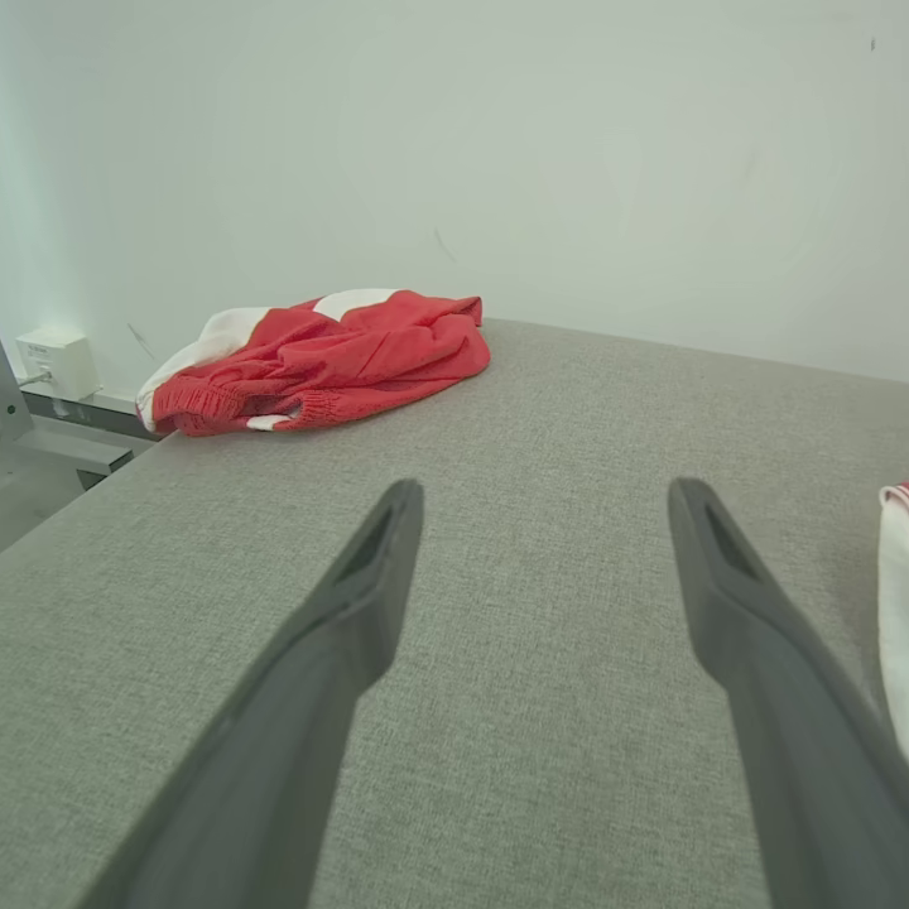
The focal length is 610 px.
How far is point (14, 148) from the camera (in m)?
0.73
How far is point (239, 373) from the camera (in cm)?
33.4
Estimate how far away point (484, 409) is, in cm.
37.1
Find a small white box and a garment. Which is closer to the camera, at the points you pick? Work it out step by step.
Small white box: at (52, 349), depth ≈ 81.0 cm
Garment: at (316, 364), depth ≈ 33.7 cm
Depths: 33.7 < 81.0
Answer: garment
